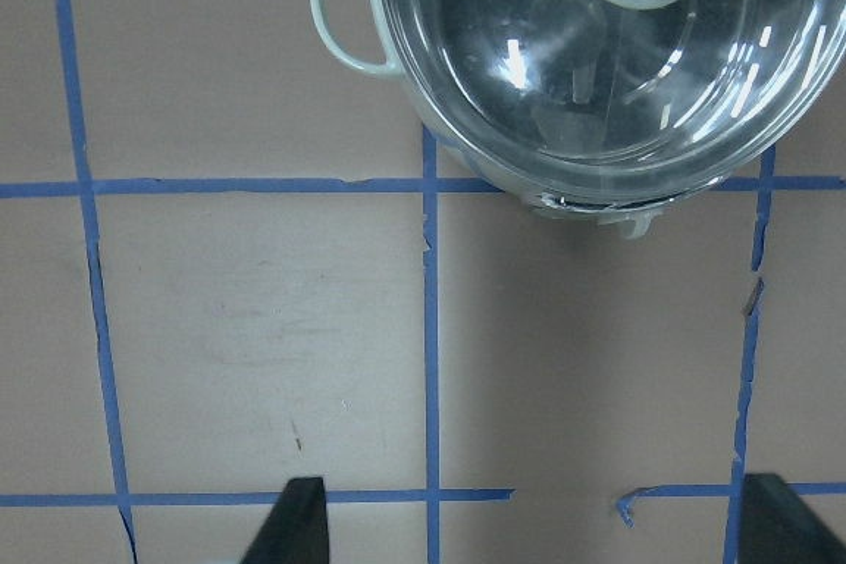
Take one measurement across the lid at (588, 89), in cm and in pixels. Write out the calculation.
Real size ≈ 20.1 cm
Edge pixels: (420, 89), (820, 89)
Apparent size = 820 - 420 = 400 px
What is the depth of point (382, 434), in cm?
52.7
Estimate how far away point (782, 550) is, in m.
0.123
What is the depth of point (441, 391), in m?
0.520
